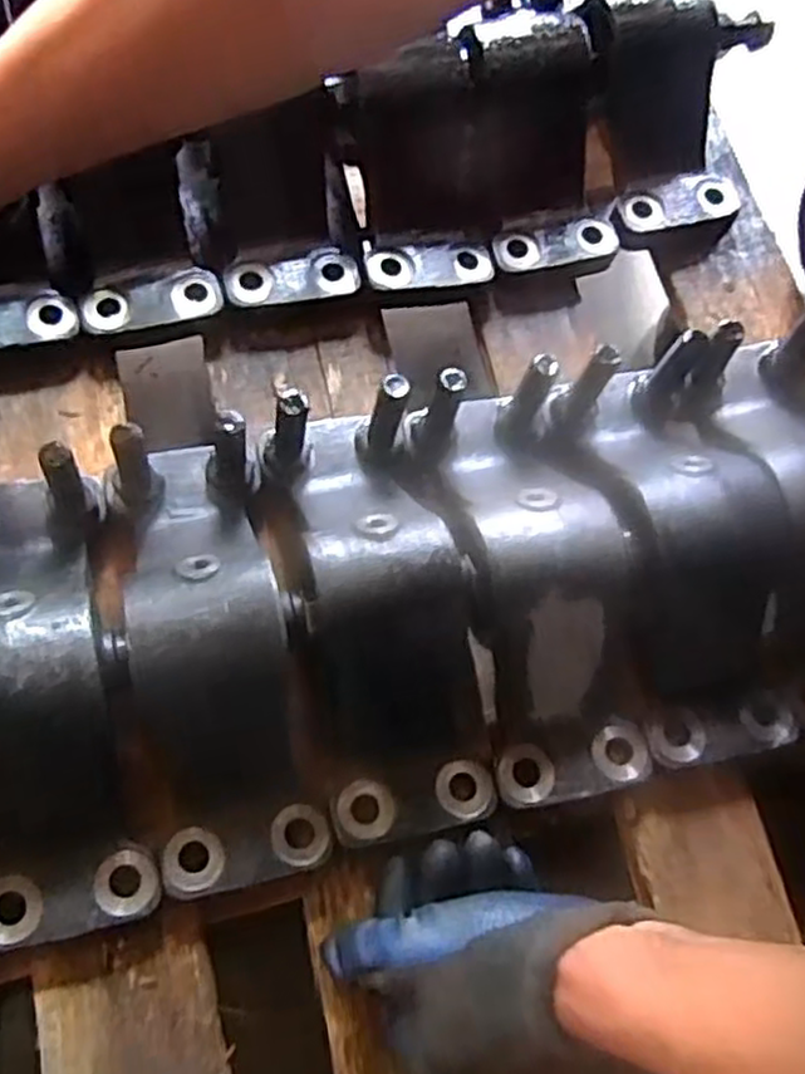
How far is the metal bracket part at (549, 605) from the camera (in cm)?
44.4
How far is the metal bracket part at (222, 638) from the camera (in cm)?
41.3
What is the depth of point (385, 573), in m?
0.39
